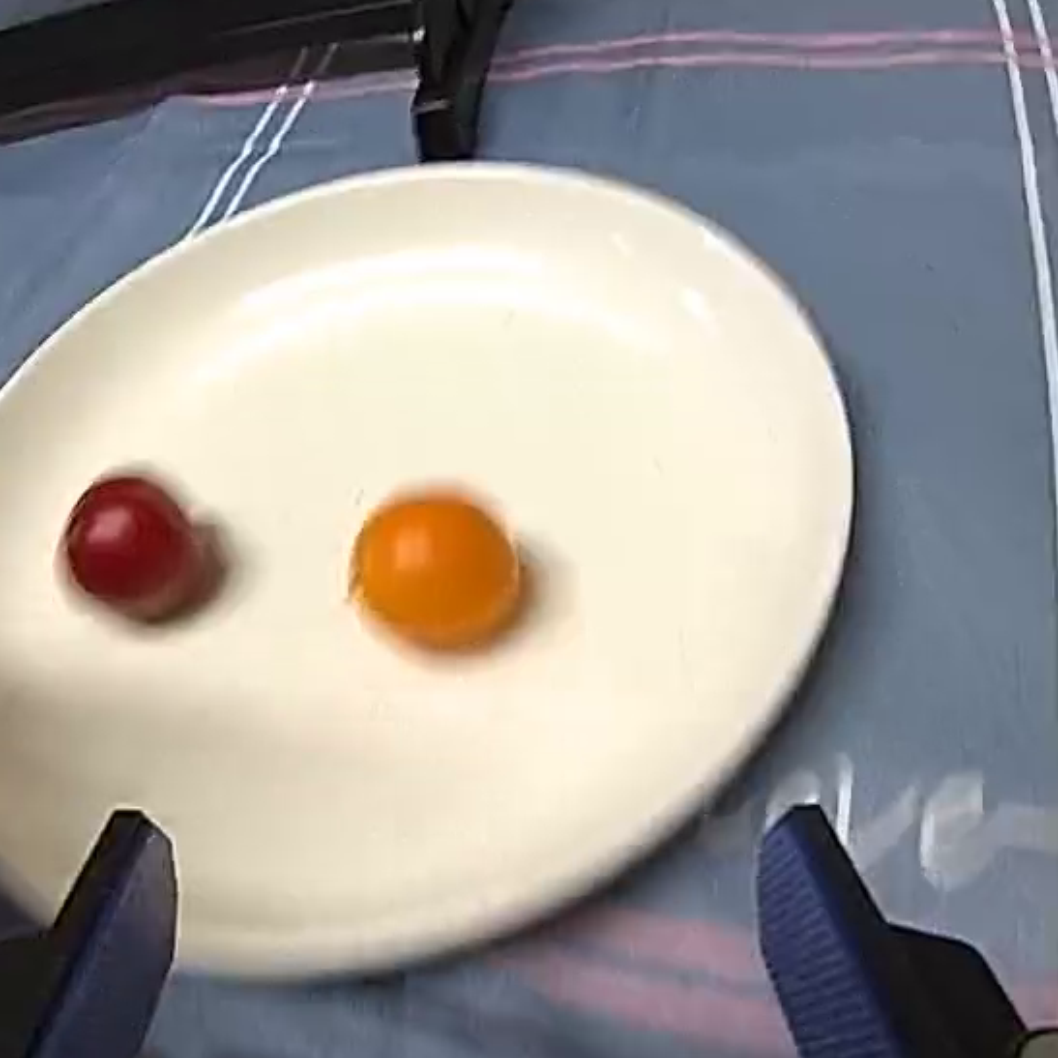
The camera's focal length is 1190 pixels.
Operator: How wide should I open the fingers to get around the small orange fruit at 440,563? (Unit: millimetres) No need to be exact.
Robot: 39
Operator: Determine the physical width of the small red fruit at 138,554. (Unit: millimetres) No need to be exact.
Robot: 41
